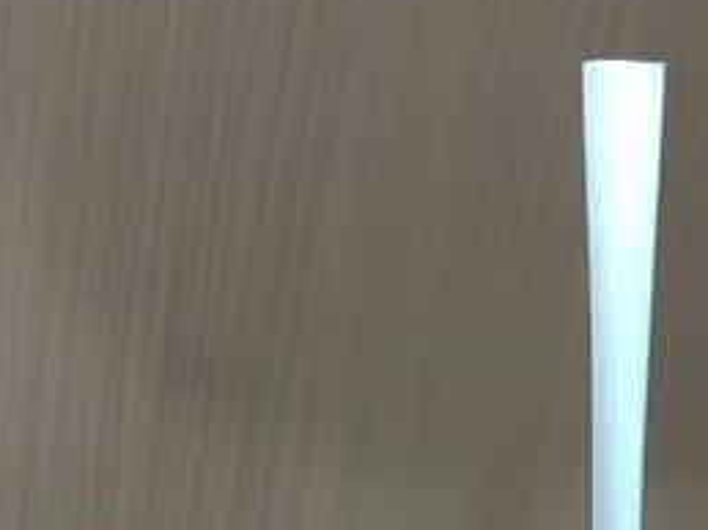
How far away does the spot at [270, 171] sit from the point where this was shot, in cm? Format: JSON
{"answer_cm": 30.1}
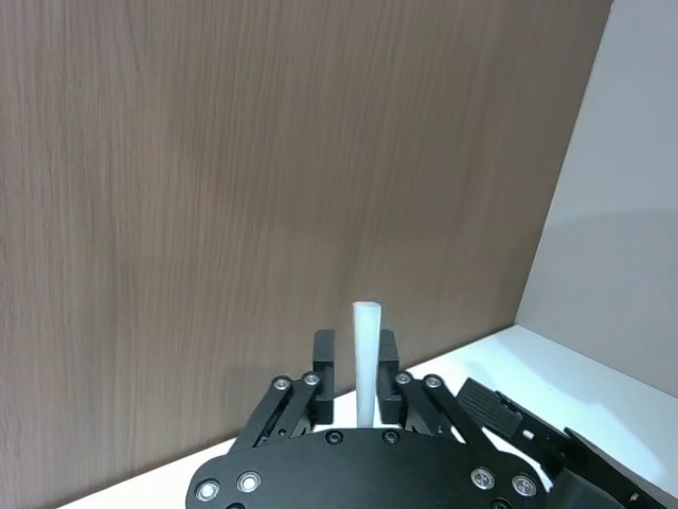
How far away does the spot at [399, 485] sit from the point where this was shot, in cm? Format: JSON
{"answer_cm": 9.4}
